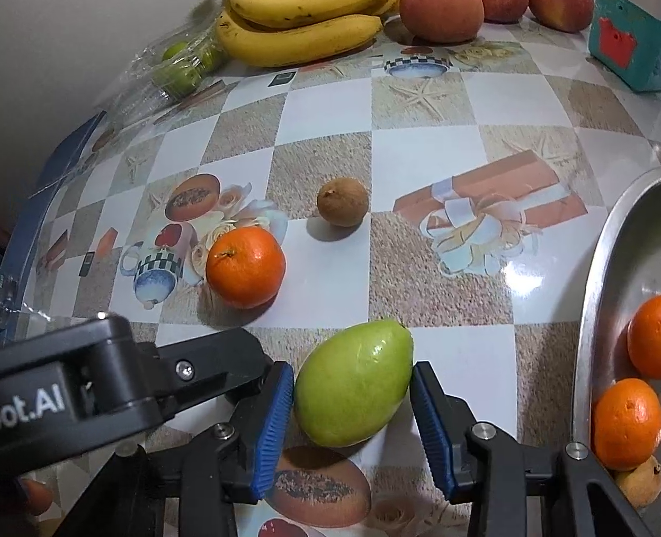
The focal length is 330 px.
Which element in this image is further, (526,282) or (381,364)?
(526,282)

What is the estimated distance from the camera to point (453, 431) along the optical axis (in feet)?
0.235

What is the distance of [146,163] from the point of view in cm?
26.4

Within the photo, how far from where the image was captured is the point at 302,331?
0.503ft

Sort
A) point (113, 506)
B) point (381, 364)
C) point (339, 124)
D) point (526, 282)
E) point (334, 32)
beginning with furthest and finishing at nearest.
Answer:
point (334, 32), point (339, 124), point (526, 282), point (381, 364), point (113, 506)

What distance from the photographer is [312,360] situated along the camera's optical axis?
114mm

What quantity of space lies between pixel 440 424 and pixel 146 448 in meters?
0.175

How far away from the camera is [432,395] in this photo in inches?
3.50

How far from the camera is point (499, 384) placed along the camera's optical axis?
0.117 m

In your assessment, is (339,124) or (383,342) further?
(339,124)

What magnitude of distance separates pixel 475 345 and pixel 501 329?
0.044 feet

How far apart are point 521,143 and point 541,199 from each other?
4.1cm

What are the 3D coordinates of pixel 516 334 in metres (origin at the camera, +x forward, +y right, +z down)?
(0.122, 0.080, 0.028)

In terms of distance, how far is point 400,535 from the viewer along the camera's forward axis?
10.1 cm

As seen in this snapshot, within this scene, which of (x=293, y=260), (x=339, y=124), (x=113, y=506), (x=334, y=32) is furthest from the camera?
(x=334, y=32)

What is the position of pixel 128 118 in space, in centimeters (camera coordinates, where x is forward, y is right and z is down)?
(34.8, -27.8, -20.7)

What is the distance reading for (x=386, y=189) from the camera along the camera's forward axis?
0.171m

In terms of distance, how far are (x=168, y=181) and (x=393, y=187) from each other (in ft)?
0.599

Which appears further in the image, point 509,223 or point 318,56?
point 318,56

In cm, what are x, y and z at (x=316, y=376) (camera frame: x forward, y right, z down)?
(10.8, -0.5, 3.7)

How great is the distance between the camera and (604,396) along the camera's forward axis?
0.083 metres

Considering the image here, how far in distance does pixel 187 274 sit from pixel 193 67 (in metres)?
0.242

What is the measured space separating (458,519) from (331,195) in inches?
6.21
